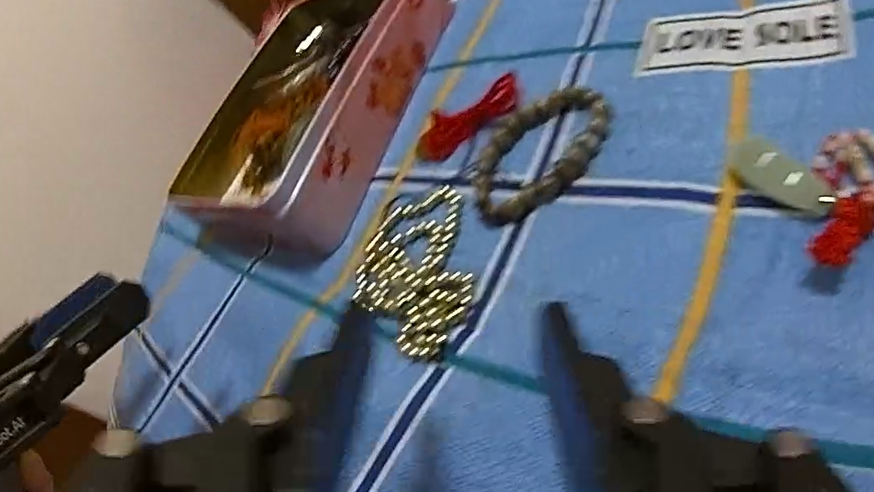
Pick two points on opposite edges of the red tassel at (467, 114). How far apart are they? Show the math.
Real size ≈ 6.1 cm
Endpoints: (417, 150), (516, 79)
Size in pixels = √((516 - 417)² + (150 - 79)²) = 122 px
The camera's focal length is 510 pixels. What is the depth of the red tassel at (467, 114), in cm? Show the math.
Depth = focal length · real size / size in pixels = 510 · 6.1 / 122 = 25.5 cm
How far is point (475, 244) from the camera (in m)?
0.200
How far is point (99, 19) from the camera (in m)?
1.047
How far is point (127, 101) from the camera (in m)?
1.117
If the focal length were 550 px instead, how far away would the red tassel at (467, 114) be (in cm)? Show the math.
Depth = focal length · real size / size in pixels = 550 · 6.1 / 122 = 27.5 cm
